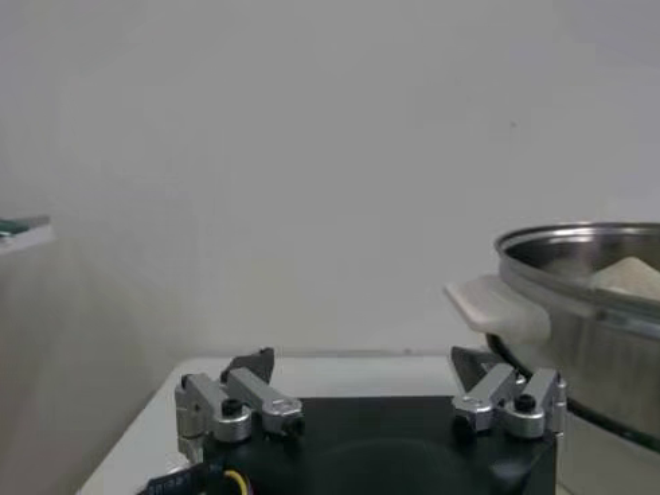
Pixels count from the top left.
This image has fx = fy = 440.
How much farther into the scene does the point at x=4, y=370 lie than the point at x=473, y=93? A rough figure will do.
Approximately 12 cm.
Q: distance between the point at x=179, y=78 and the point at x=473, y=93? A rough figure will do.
Approximately 38 cm.
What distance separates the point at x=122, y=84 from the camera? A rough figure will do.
Approximately 58 cm.
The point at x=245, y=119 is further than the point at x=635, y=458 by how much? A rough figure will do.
Approximately 37 cm.
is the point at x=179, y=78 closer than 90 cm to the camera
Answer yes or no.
Yes.
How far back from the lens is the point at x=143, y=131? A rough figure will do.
Approximately 59 cm.
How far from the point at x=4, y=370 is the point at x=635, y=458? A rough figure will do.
Approximately 80 cm.
